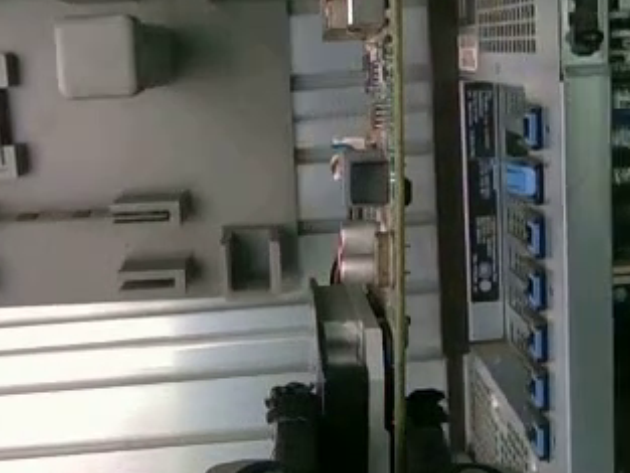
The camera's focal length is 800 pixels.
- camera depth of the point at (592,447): 29 cm
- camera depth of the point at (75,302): 44 cm
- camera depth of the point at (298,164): 43 cm
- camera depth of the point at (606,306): 27 cm
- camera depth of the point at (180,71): 41 cm
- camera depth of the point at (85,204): 42 cm
